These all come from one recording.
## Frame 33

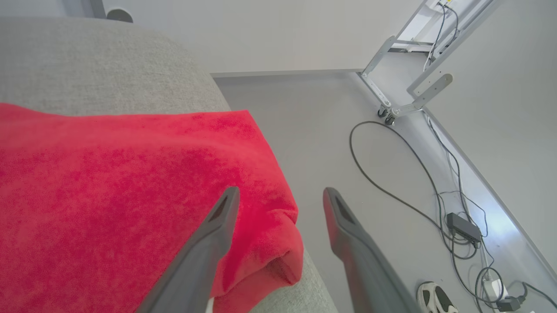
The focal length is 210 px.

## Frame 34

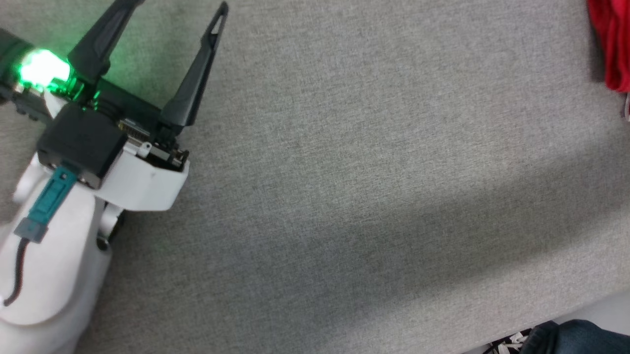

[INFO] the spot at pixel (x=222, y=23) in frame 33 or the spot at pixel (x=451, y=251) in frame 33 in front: The spot at pixel (x=222, y=23) in frame 33
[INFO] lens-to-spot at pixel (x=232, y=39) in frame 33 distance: 56 cm
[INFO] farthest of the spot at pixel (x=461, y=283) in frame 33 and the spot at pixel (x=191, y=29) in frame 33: The spot at pixel (x=461, y=283) in frame 33
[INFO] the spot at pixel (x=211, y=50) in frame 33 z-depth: 56 cm
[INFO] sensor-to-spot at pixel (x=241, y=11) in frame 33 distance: 50 cm
